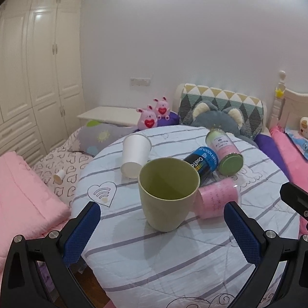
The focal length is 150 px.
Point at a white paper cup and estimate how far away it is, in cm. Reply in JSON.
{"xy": [134, 155], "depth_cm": 30.3}
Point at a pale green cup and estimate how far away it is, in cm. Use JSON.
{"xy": [168, 194], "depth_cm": 24.2}
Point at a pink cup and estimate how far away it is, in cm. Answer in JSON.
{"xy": [217, 198], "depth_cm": 21.7}
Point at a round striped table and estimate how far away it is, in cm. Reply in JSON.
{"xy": [164, 261], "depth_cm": 17.5}
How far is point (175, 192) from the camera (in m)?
0.24
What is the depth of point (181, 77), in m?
1.16
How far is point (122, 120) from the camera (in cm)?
123.6
